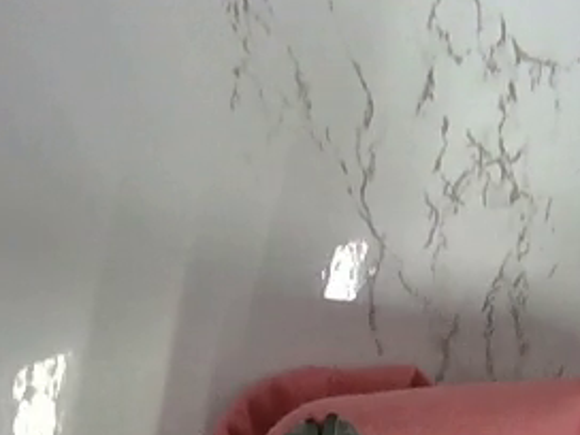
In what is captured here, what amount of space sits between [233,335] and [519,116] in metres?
0.088

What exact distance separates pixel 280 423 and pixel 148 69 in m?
0.082

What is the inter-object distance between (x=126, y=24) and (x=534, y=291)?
0.129 meters

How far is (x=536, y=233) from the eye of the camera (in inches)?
8.65

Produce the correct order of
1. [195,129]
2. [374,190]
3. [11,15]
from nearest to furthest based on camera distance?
[11,15], [195,129], [374,190]

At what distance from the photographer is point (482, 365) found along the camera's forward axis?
0.731ft

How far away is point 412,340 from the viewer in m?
0.208

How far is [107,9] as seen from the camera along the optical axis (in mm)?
155

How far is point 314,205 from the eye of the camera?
185 millimetres

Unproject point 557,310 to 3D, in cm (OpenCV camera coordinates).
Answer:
(7.5, 2.6, 23.1)

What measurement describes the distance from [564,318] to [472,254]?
0.143ft

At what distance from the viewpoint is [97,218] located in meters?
0.163

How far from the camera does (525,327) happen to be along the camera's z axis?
0.227m

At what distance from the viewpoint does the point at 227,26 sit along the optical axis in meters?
0.167

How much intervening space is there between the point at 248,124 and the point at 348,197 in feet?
0.098

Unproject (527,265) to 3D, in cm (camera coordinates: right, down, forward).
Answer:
(6.4, 1.3, 22.1)

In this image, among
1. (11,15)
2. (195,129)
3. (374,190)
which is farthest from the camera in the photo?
(374,190)

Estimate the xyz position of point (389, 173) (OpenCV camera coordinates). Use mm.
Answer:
(23, -10, 193)

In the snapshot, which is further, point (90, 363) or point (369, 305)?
point (369, 305)

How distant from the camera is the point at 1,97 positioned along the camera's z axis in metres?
0.150

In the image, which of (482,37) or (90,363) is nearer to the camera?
(90,363)

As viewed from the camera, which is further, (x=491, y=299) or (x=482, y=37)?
(x=491, y=299)
